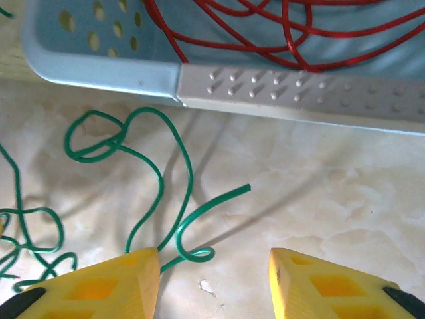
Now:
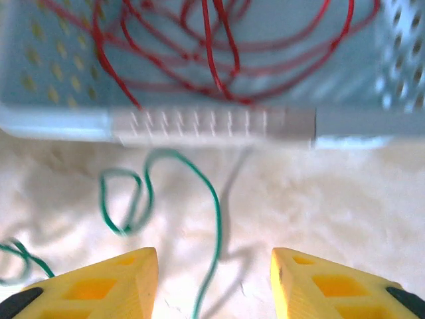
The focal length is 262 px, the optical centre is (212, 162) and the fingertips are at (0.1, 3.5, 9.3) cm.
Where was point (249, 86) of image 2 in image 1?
[320, 51]
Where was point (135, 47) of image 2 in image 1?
out of view
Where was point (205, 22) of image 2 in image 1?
out of view
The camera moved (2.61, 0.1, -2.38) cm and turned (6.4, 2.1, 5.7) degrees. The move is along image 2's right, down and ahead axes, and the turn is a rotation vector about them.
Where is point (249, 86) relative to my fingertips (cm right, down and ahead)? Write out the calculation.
Same point in image 1: (320, 51)
Lens distortion: small
Corrected for the turn = (320, 51) rotated by (-6.4, -2.1, -5.7) degrees = (295, 76)
Parallax in x = 295 - 249 = 46 px
Pixels from centre = 295 - 212 = 83 px
Depth = (focal length × move right - pixels from centre × move ahead) / parallax = (262 × 2.61 - 83 × (-2.38)) / 46 = (683.82 - (-197.54)) / 46 = 881.36 / 46 = 19.2 cm
Right of the camera = (x - centre x) × depth / focal length = (249 - 212) × 19.2 / 262 = 2.7 cm
Down from the camera = (y - centre y) × depth / focal length = (86 - 162) × 19.2 / 262 = -5.6 cm
From the fingertips = (right, down, depth) - fingertips = (2.7, -5.6, 19.2) - (0.1, 3.5, 9.3) = (2.6, -9.1, 9.9) cm
Would closing now pinch that exact spot? no
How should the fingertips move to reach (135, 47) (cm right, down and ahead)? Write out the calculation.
Same point in image 1: out of view, so can't triangulate
Depth by eye ≈ 19.7 cm
Right of the camera = (x - centre x) × depth / focal length = (135 - 212) × 19.7 / 262 = -5.8 cm
Down from the camera = (y - centre y) × depth / focal length = (47 - 162) × 19.7 / 262 = -8.6 cm
From the fingertips = (right, down, depth) - fingertips = (-5.8, -8.6, 19.7) - (0.1, 3.5, 9.3) = (-5.9, -12.1, 10.4) cm
Would closing now pinch that exact spot? no
